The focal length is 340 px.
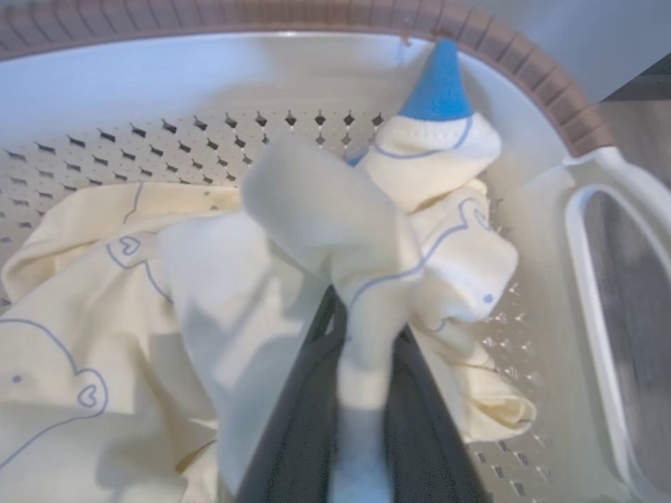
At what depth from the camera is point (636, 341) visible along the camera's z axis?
0.28 m

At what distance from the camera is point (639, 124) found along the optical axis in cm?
30.0

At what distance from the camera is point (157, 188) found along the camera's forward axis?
181mm

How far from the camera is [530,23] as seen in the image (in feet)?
0.55

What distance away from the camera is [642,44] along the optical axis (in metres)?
0.19

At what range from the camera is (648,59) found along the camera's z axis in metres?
0.21

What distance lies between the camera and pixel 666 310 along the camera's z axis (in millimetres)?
285

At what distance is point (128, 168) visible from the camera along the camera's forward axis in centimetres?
17.0
